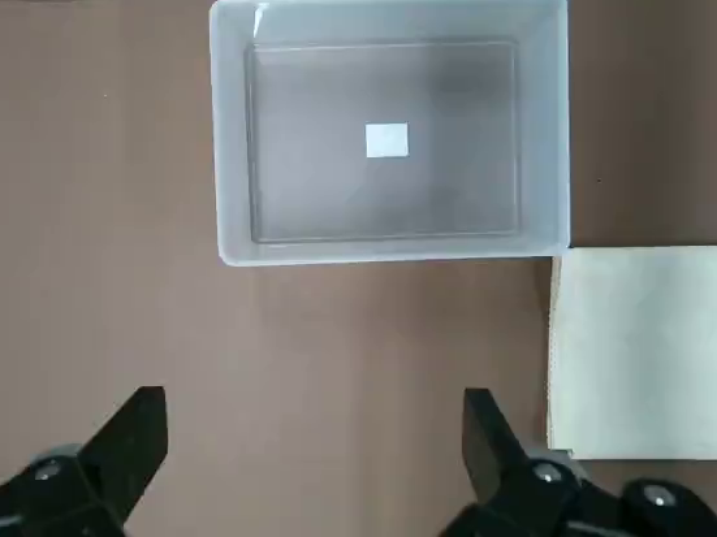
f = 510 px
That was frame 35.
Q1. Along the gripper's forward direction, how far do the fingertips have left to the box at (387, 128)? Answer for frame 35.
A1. 42.1 cm

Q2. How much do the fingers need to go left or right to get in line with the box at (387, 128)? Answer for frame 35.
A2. 4.8 cm to the right

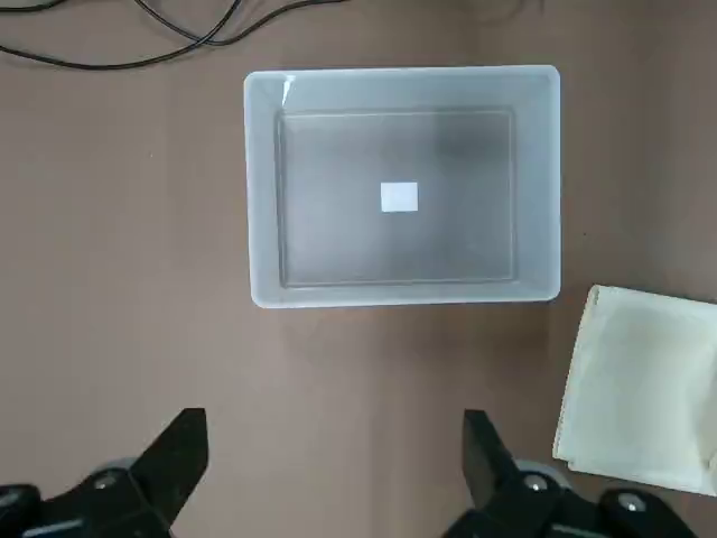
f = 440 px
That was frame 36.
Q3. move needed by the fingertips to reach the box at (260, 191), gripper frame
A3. 10.6 cm to the left, 10.1 cm up, 32.9 cm forward

